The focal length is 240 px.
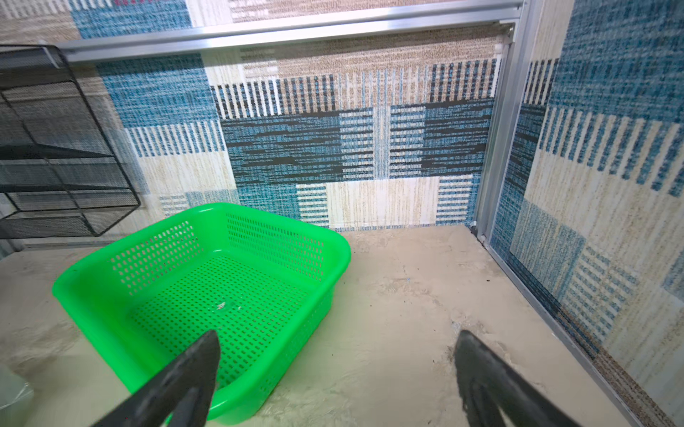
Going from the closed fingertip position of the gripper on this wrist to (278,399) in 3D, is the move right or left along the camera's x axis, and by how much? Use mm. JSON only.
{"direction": "left", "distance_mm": 69}

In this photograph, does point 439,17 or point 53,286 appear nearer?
point 53,286

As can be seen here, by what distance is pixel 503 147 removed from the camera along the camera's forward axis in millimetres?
469

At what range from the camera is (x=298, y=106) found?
0.492m

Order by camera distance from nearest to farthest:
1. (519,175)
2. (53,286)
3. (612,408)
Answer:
(612,408)
(53,286)
(519,175)

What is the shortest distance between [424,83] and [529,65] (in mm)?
167

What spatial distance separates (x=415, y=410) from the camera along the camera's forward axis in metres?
0.258

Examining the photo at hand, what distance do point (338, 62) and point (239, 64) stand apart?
190mm

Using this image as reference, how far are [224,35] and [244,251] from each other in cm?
37.4

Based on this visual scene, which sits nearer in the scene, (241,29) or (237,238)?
(241,29)

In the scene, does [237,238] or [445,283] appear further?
[237,238]

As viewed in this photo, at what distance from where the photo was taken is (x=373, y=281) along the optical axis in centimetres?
42.6

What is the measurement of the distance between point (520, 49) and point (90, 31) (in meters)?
0.764

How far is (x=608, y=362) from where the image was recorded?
30.1 centimetres

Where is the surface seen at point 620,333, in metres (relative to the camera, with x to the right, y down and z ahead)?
(0.337, 0.136, 0.286)

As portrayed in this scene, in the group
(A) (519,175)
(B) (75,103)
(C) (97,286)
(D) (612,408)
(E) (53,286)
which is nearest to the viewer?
(D) (612,408)

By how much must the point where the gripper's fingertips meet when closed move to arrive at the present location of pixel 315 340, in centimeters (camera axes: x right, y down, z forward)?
(-3.2, 11.8, 24.1)

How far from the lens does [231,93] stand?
486 mm

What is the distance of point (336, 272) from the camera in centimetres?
30.2

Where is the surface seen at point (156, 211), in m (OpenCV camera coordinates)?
(-0.455, 0.000, 0.603)

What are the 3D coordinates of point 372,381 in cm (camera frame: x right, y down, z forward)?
(4.1, 18.8, 28.5)

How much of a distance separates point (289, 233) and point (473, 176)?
0.416 meters

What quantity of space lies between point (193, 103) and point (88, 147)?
0.272 meters

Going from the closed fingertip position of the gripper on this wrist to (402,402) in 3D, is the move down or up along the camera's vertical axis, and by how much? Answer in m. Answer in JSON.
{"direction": "down", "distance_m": 0.147}

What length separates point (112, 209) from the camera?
1.898ft

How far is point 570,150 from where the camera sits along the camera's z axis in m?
0.333

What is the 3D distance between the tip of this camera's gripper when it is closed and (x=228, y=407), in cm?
15.8
